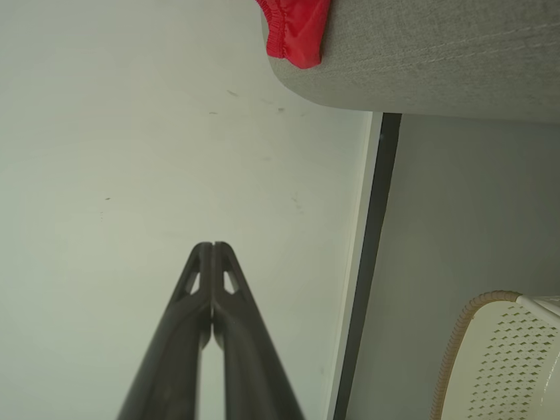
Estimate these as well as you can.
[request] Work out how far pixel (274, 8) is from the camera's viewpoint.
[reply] Approximately 11.5in.
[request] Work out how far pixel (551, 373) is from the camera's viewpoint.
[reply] Approximately 17.4in.
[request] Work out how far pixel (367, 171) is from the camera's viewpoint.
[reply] Approximately 28.0in.
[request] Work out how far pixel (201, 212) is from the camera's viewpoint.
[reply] Approximately 25.5in.
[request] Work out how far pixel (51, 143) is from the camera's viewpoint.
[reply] Approximately 20.5in.
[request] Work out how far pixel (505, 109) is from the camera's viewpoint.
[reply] Approximately 8.9in.
